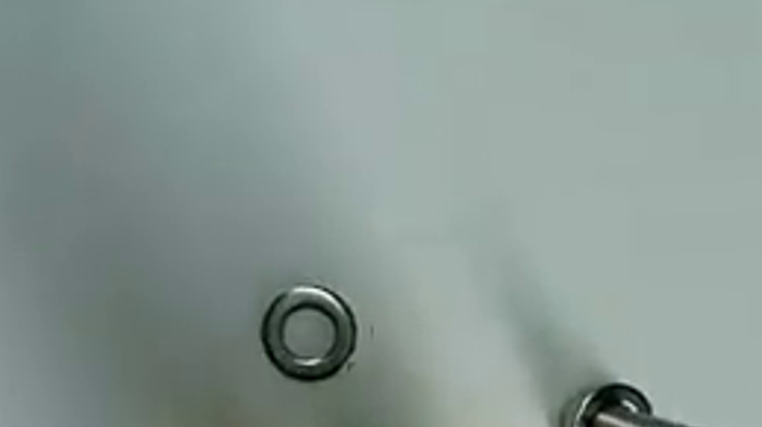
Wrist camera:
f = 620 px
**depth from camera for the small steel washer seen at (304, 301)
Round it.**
5 inches

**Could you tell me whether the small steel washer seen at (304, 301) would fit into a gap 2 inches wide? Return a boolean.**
true

